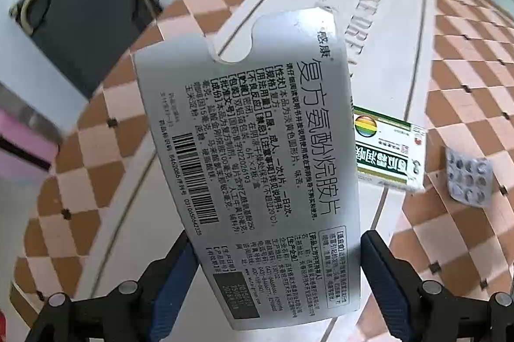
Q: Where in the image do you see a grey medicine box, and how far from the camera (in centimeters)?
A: (250, 171), 8.0 cm
